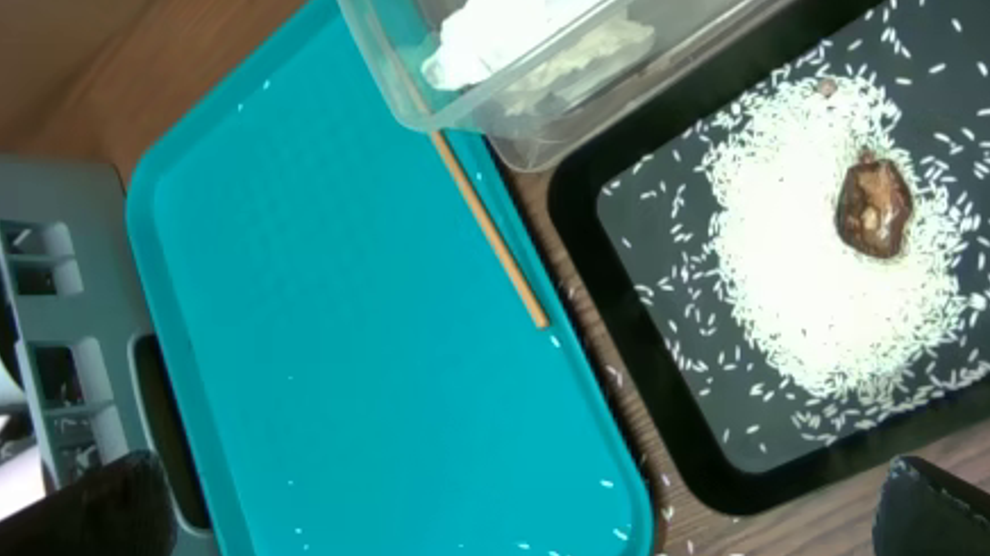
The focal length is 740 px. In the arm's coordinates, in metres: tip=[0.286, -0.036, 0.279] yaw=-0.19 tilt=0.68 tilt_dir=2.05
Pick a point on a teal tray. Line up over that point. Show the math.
Teal tray: pixel (428, 495)
Where the gripper would land: (795, 348)
Gap right in the image: about -0.208 m
Gap up in the image: about -0.096 m
Image right, in the arm's axes = (cos(yaw), sin(yaw)) = (cos(-0.19), sin(-0.19)) = (0.982, -0.189)
Image up, in the arm's axes = (-sin(yaw), cos(yaw)) = (0.189, 0.982)
Move = gap right * image right + gap up * image up = -0.208 * (0.982, -0.189) + (-0.096) * (0.189, 0.982) = (-0.222, -0.055) m
Target = tip + move = (0.286, -0.036) + (-0.222, -0.055) = (0.064, -0.091) m
Length of the move = sqrt((-0.222)^2 + (-0.055)^2) = 0.229 m
Already lined up (within 0.02 m)? 0.229 >= 0.02, so no
